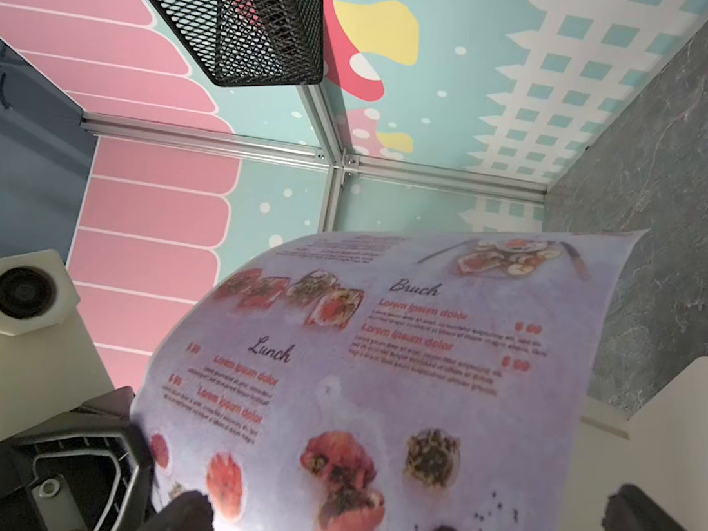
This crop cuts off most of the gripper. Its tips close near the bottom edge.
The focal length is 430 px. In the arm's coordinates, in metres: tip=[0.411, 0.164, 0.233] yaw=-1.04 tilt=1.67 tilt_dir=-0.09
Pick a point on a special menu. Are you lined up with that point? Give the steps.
Special menu: at (389, 410)
Spot straight below the gripper: (411, 523)
Offset right in the image ~ 0.020 m (measured parallel to the ground, though from here the point appears left of the landing spot)
Offset up in the image ~ 0.002 m
Image right, in the arm's axes = (cos(yaw), sin(yaw)) = (cos(-1.04), sin(-1.04)) = (0.506, -0.862)
Image up, in the arm's axes = (-sin(yaw), cos(yaw)) = (0.862, 0.506)
Move = offset right * image right + offset up * image up = 0.020 * (0.506, -0.862) + 0.002 * (0.862, 0.506) = (0.012, -0.016) m
Goal = tip + move = (0.411, 0.164) + (0.012, -0.016) = (0.423, 0.148) m
Distance to move = sqrt(0.012**2 + (-0.016)**2) = 0.02000 m
Lined up (within 0.02 m)? 0.02000 >= 0.02, so no
